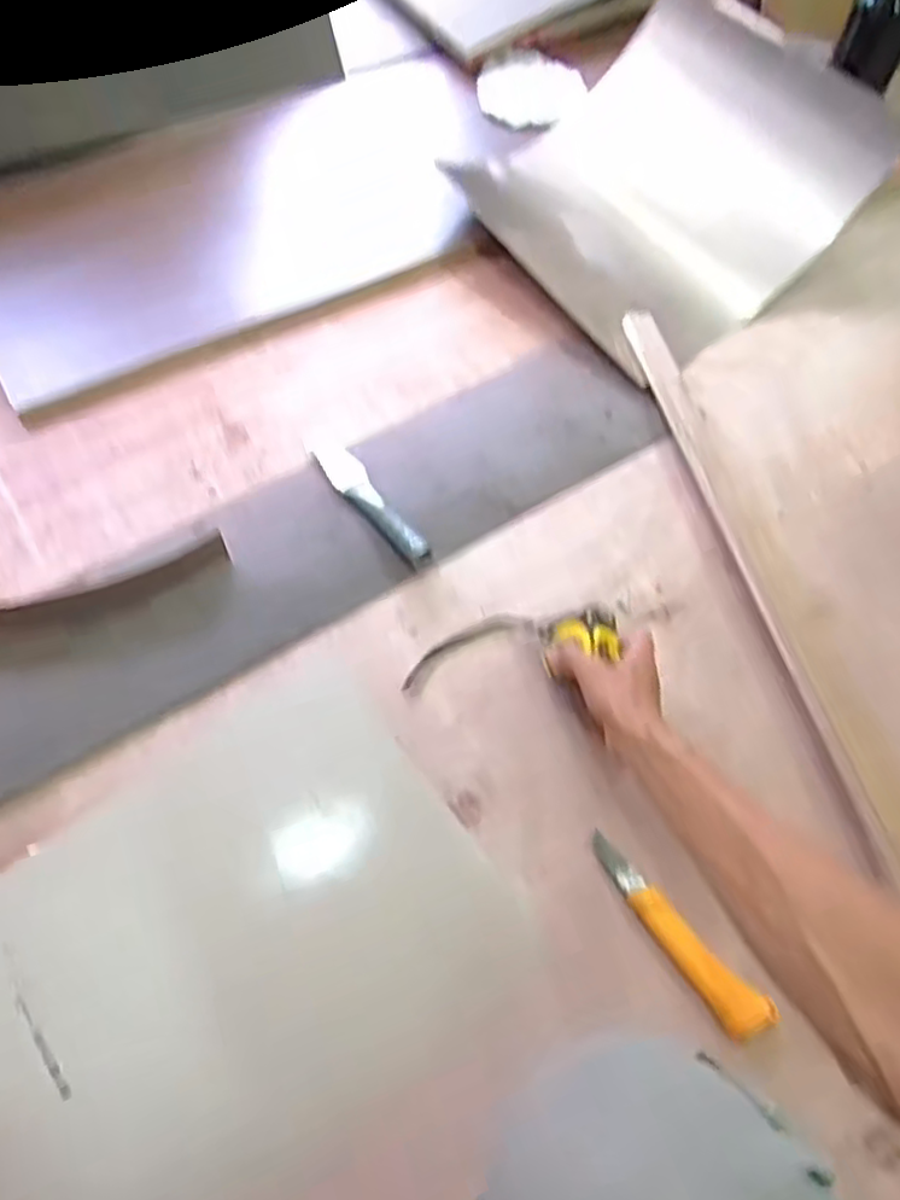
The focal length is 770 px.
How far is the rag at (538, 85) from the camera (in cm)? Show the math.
Opposite edges: (476, 90), (588, 90)
Real size parallel to the image plane ≈ 16.6 cm
Size in pixels = 588 − 476 = 112 px
Distance from the camera = focal length × real size / size in pixels = 770 × 16.6 / 112 = 114.1 cm
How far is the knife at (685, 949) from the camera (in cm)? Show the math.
Opposite edges: (592, 841), (775, 1026)
Real size parallel to the image plane ≈ 20.9 cm
Size in pixels = √((775 − 592)² + (1026 − 841)²) = 260 px
Distance from the camera = focal length × real size / size in pixels = 770 × 20.9 / 260 = 61.9 cm
